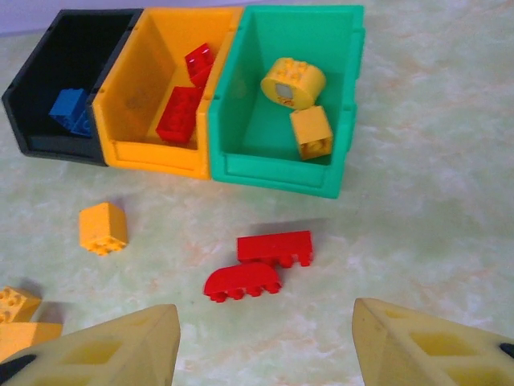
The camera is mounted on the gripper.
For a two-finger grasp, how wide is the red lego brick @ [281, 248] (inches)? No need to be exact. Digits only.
1
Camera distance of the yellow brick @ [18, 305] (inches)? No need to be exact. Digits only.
12
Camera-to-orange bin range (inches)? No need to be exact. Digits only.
13
